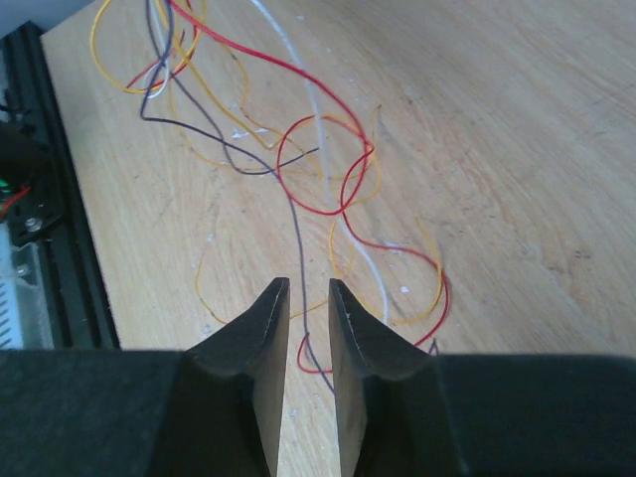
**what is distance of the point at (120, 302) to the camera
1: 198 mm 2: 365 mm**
2: 365 mm

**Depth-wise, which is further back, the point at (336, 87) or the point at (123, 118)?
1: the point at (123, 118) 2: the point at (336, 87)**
1: the point at (123, 118)

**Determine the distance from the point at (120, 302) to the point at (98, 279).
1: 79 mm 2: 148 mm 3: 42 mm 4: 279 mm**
3: 42 mm

